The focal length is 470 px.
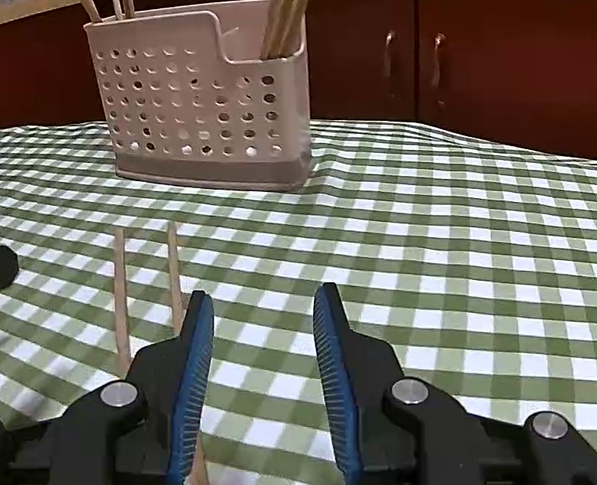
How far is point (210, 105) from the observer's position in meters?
0.345

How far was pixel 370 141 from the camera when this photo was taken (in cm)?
45.0

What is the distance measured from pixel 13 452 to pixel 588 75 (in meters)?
0.629

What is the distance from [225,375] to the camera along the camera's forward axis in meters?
0.221

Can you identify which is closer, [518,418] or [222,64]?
[518,418]

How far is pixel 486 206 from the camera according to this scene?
332 millimetres

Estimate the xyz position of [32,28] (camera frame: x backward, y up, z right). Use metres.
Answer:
(-0.781, 0.431, -0.547)

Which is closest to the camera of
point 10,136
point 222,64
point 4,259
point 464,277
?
point 4,259

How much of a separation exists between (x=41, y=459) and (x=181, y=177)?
0.342m

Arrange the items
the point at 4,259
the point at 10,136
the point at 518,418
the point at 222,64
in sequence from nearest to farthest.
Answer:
1. the point at 4,259
2. the point at 518,418
3. the point at 222,64
4. the point at 10,136

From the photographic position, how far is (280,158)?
1.187ft

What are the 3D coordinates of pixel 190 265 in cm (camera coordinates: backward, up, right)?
(-29.7, -1.5, -6.9)

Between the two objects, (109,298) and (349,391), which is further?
(109,298)

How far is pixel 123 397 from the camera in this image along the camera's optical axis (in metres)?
0.079

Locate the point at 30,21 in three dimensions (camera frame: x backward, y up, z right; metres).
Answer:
(-0.770, 0.443, -0.549)

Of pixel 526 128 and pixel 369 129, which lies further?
pixel 526 128

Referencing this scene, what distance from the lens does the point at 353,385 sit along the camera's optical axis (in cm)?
8.9

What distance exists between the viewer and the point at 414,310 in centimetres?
25.1

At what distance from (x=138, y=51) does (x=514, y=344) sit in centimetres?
33.3

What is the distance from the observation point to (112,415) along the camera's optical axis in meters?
0.075

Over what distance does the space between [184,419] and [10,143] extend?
1.951 ft

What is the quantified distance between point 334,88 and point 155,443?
689 millimetres

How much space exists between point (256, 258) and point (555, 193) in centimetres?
24.4
